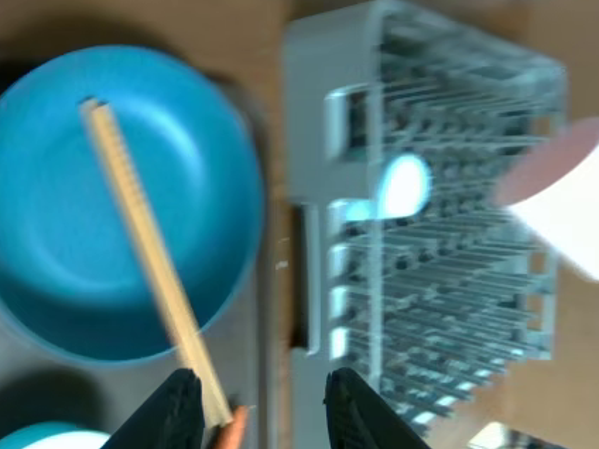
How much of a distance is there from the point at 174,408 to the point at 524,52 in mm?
677

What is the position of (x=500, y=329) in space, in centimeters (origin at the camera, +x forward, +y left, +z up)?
(76.4, -32.2, -17.0)

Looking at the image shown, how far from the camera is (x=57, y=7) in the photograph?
0.941ft

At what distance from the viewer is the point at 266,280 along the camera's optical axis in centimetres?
43.9

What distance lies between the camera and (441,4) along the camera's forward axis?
2.106 ft

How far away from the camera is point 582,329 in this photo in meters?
0.83

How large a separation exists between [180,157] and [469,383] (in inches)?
21.71

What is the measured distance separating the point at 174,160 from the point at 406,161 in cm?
19.8

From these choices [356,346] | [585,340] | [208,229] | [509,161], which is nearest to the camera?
[208,229]

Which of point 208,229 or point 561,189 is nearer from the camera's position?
point 561,189

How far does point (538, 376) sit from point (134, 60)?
90.1cm

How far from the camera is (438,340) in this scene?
669 millimetres

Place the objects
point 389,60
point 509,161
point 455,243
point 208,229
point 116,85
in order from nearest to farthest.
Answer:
1. point 116,85
2. point 208,229
3. point 389,60
4. point 455,243
5. point 509,161

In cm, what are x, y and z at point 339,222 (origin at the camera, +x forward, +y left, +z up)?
(42.3, -3.5, 0.2)

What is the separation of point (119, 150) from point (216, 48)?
134 mm

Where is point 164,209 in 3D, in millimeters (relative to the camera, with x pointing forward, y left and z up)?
(350, 106, 12)

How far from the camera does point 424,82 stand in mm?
582

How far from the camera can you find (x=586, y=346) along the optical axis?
32.58 inches

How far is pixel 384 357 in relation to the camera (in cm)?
57.6

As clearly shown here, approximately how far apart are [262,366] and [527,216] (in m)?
0.27

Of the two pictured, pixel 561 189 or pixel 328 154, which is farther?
pixel 328 154

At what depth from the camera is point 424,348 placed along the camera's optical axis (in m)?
0.64

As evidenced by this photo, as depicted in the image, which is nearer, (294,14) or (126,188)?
(126,188)
